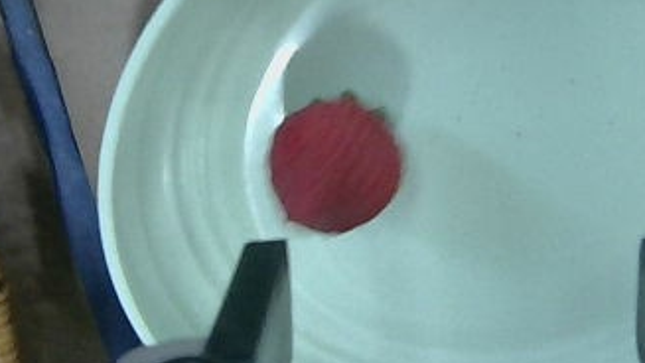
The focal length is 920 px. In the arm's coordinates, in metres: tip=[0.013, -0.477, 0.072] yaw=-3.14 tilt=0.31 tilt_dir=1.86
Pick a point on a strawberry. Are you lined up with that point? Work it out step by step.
Strawberry: at (334, 148)
Going straight down, the gripper lands at: (427, 81)
Gap right in the image ≈ -0.023 m
Gap up in the image ≈ -0.014 m
Image right, in the arm's axes = (cos(yaw), sin(yaw)) = (cos(-3.14), sin(-3.14)) = (-1.000, -0.002)
Image up, in the arm's axes = (-sin(yaw), cos(yaw)) = (0.002, -1.000)
Move = gap right × image right + gap up × image up = -0.023 × (-1.000, -0.002) + (-0.014) × (0.002, -1.000) = (0.023, 0.014) m
Goal = tip + move = (0.013, -0.477) + (0.023, 0.014) = (0.036, -0.463) m
Distance to move = √(0.023² + 0.014²) = 0.027 m
Lined up (within 0.02 m)? 0.027 ≥ 0.02, so no
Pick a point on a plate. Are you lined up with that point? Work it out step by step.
Plate: at (624, 28)
Going straight down, the gripper lands at: (427, 81)
Gap right in the image ≈ 0.047 m
Gap up in the image ≈ 0.011 m
Image right, in the arm's axes = (cos(yaw), sin(yaw)) = (cos(-3.14), sin(-3.14)) = (-1.000, -0.002)
Image up, in the arm's axes = (-sin(yaw), cos(yaw)) = (0.002, -1.000)
Move = gap right × image right + gap up × image up = 0.047 × (-1.000, -0.002) + 0.011 × (0.002, -1.000) = (-0.047, -0.011) m
Goal = tip + move = (0.013, -0.477) + (-0.047, -0.011) = (-0.034, -0.488) m
Distance to move = √((-0.047)² + (-0.011)²) = 0.048 m
Lined up (within 0.02 m)? 0.048 ≥ 0.02, so no
